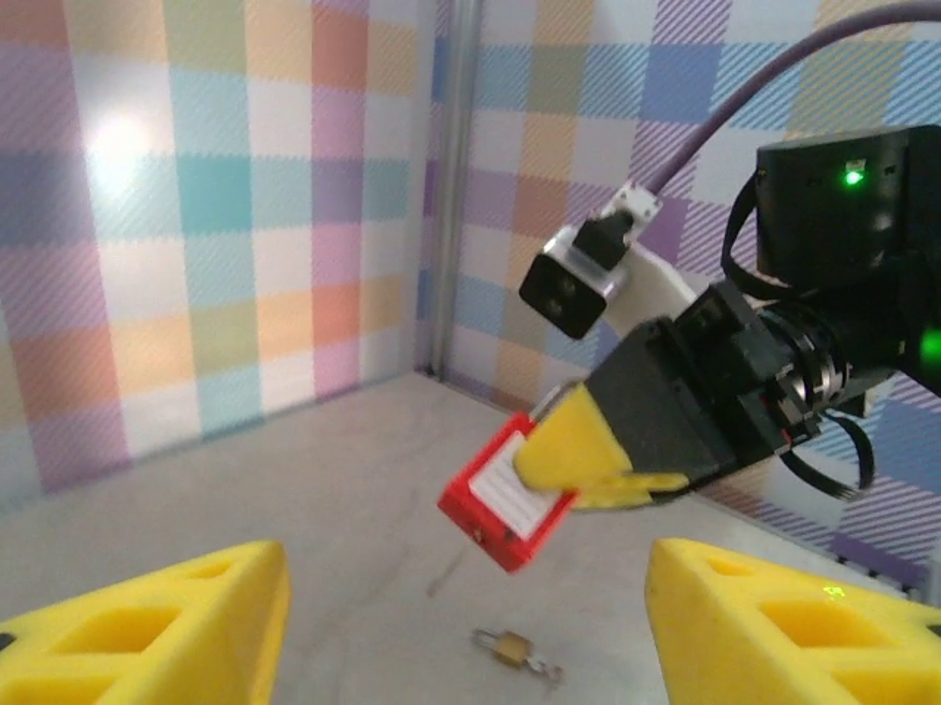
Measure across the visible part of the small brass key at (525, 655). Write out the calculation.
True span ≈ 7.7 cm
Opposite edges: (473, 630), (560, 673)
Span in pixels = √((560 - 473)² + (673 - 630)²) = 97 px
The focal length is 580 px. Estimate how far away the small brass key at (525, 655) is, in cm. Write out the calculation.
Depth = focal length · true span / span in pixels = 580 · 7.7 / 97 = 46.0 cm
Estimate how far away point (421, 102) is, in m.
0.87
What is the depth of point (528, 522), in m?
0.20
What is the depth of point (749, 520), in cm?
72.3
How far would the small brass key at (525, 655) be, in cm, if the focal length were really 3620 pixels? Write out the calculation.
Depth = focal length · true span / span in pixels = 3620 · 7.7 / 97 = 287.4 cm
